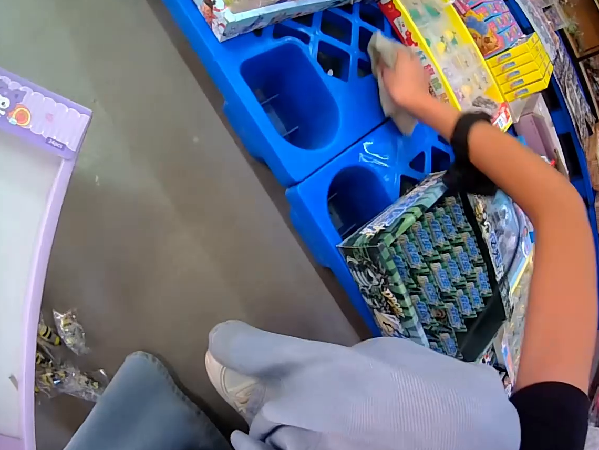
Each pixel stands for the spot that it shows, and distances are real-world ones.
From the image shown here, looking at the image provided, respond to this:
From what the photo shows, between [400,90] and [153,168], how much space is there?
0.356 metres

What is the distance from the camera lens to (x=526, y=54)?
49.7 cm

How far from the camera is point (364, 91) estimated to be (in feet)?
1.405

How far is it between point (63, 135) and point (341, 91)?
1.141 ft

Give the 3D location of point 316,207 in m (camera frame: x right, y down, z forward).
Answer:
(0.020, -0.020, 0.388)

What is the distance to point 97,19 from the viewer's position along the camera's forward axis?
0.384 meters

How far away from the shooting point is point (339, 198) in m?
0.516

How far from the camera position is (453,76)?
51.3 cm

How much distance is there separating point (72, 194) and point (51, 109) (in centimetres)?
23.9

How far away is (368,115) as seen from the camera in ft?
1.403

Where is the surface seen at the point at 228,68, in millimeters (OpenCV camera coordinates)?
(-83, -182, 341)

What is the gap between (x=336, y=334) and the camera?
538mm

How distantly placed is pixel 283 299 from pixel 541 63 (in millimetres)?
758

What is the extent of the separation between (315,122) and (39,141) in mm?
365

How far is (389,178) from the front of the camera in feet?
1.448

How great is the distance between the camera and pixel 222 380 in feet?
1.347

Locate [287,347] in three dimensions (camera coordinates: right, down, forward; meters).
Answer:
(-0.008, 0.087, 0.219)
